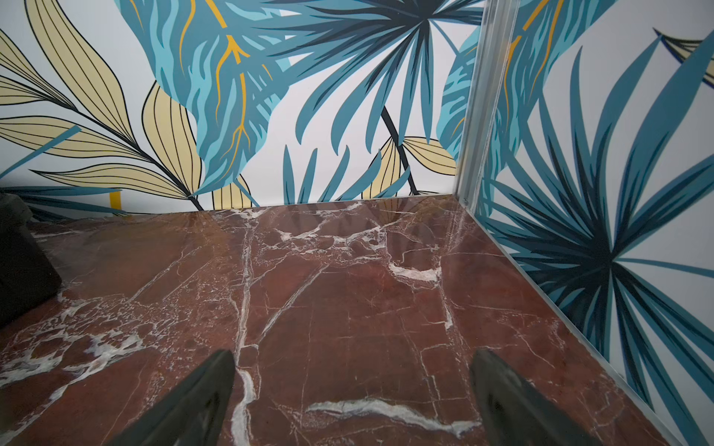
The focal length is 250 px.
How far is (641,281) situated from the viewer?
0.235 meters

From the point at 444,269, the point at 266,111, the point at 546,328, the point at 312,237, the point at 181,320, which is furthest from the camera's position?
the point at 266,111

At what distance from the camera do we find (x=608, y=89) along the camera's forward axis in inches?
9.84

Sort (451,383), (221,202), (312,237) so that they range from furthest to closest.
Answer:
1. (221,202)
2. (312,237)
3. (451,383)

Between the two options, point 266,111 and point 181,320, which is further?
point 266,111

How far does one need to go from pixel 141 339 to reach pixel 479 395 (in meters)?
0.311

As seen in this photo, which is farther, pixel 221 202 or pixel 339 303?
pixel 221 202

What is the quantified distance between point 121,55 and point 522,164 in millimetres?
626

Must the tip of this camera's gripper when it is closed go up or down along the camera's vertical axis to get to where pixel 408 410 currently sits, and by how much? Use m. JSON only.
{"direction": "down", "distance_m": 0.089}

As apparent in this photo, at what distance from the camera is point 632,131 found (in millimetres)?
233

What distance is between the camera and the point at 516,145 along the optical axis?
0.384 meters

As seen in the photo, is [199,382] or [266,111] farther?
[266,111]

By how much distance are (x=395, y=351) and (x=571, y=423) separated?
0.615ft

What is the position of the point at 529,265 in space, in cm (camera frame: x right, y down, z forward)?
(26.9, 6.5, 37.7)

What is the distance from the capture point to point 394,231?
0.394 m

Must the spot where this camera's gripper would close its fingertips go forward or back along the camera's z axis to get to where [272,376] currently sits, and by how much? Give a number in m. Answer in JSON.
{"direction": "forward", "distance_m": 0.125}

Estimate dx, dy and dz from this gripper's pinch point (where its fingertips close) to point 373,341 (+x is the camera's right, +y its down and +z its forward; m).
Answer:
(0.022, 0.060, 0.149)

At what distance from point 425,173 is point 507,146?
148mm

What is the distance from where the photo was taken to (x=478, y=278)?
0.307 metres

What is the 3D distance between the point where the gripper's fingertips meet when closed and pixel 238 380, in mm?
177

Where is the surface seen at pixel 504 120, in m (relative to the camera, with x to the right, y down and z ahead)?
(0.250, -0.151, 0.409)

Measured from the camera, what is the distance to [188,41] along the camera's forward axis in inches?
14.98

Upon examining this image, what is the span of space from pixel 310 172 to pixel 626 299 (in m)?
0.457

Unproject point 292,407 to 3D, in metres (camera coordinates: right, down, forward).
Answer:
(-0.047, 0.141, 0.201)

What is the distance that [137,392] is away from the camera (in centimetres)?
21.3

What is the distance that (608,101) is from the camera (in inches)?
9.87

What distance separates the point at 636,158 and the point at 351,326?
30.8 centimetres
